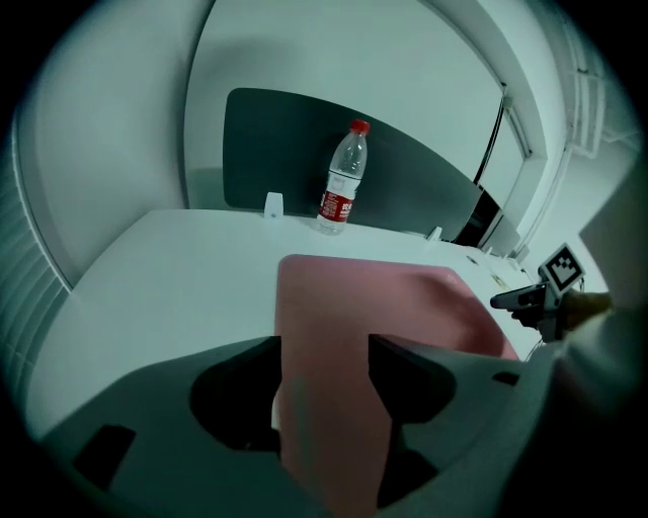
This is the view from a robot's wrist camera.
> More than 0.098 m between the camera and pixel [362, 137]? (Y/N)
Y
